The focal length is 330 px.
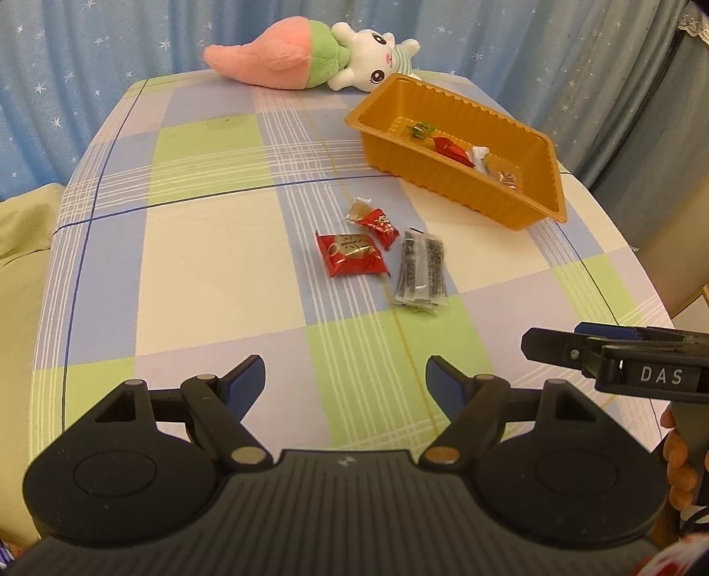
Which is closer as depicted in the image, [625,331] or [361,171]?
[625,331]

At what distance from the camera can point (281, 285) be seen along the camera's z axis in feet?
0.949

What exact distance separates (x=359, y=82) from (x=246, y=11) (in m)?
0.369

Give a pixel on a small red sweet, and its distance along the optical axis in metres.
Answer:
(379, 224), 0.320 metres

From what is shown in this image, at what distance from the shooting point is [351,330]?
0.898 ft

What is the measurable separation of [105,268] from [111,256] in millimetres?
15

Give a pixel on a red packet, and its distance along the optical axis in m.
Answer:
(352,255), 0.280 m

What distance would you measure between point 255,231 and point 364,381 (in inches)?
7.03

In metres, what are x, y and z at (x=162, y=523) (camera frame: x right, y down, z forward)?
(-0.030, 0.040, 0.037)

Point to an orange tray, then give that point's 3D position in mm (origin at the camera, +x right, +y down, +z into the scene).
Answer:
(514,204), at (191, -88, 336)

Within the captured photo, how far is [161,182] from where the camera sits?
0.341 metres

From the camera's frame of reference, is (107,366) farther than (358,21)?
No

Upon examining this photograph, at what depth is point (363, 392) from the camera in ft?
0.805

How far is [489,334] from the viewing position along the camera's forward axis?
28.9 cm

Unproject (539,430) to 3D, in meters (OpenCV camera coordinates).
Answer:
(0.045, 0.035, 0.062)

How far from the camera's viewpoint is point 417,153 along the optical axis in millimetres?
340

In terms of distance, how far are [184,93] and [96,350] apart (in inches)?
18.92

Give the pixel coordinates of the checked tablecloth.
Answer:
[200, 266]

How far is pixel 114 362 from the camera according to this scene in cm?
22.2

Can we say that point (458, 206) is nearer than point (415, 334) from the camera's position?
No

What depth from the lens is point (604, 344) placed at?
127 mm
